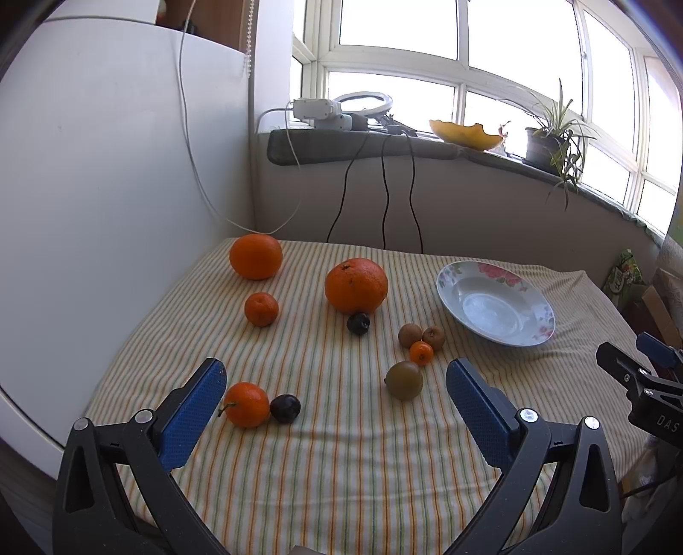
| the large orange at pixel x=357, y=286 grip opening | 2.8 inches |
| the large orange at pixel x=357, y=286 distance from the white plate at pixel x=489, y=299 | 7.8 inches |
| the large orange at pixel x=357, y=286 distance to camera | 10.9 inches |
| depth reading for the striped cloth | 6.2 inches |
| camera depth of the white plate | 12.7 inches |
